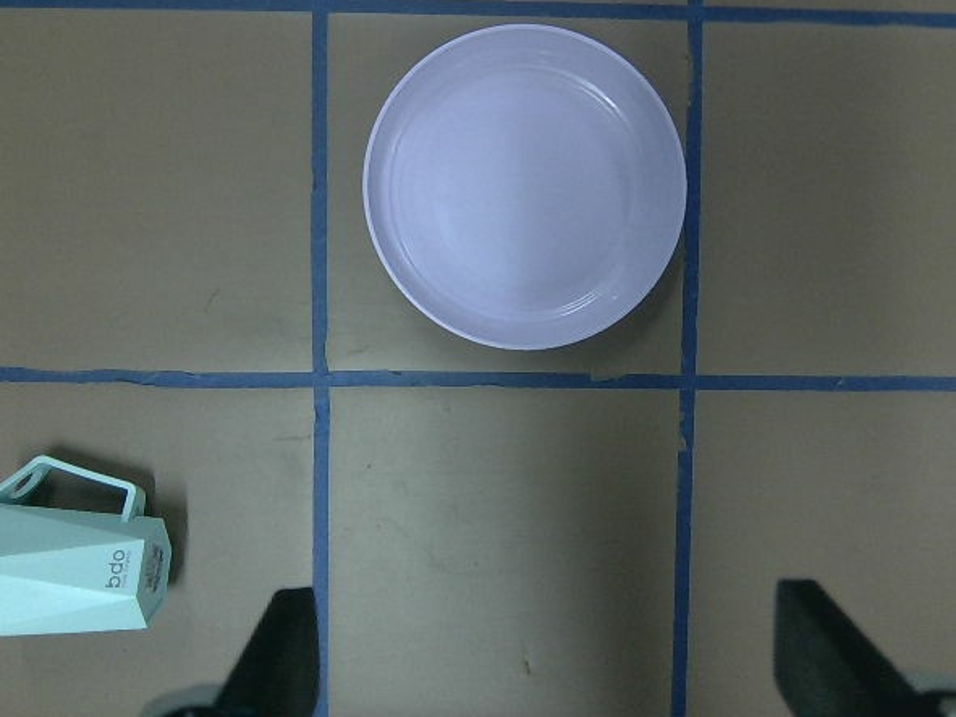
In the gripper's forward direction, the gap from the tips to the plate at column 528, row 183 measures 34 centimetres.
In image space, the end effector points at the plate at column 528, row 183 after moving up.
